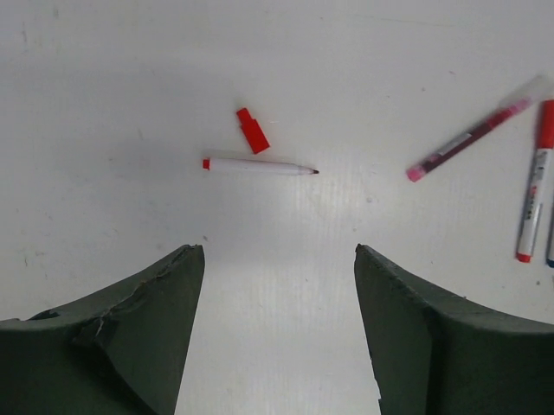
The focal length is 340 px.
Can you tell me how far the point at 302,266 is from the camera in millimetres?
280

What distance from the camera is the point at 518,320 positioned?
0.070 m

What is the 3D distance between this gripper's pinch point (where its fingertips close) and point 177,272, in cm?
5.0

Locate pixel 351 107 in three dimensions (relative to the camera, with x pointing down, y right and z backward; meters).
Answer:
(-0.081, 0.058, -0.264)

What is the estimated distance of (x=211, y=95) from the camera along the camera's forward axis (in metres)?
0.250

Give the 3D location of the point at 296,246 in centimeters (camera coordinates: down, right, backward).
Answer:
(2.9, 1.6, -27.7)

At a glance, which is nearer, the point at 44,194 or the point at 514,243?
the point at 44,194

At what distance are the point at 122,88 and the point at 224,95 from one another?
0.239 ft

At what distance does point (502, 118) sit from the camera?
27.4cm

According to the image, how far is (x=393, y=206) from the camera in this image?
0.282 meters

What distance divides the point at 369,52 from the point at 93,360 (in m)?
0.269

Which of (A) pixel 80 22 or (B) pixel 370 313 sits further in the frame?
(A) pixel 80 22

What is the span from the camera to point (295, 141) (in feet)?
0.864

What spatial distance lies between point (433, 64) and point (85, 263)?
31.3 centimetres

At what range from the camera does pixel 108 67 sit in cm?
23.9

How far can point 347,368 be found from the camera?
0.300m

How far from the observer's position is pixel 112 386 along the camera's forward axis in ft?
0.233

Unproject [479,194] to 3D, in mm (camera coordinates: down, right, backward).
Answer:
(-15, 174, -290)

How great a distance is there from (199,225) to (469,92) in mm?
243

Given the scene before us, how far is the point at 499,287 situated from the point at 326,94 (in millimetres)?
234

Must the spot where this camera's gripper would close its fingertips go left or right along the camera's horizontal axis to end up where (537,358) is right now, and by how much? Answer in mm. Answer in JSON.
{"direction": "right", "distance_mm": 36}

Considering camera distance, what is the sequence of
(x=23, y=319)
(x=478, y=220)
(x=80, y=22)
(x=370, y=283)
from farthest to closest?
1. (x=478, y=220)
2. (x=23, y=319)
3. (x=80, y=22)
4. (x=370, y=283)

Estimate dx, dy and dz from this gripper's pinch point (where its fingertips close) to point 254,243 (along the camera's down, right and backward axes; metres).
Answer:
(0.008, -0.019, -0.123)

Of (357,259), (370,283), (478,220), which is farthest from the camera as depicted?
(478,220)

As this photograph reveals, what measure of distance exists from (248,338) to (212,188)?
0.423ft

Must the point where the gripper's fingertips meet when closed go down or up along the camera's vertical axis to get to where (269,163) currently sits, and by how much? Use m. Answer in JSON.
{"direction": "up", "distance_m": 0.054}

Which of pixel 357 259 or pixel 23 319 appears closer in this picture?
pixel 357 259
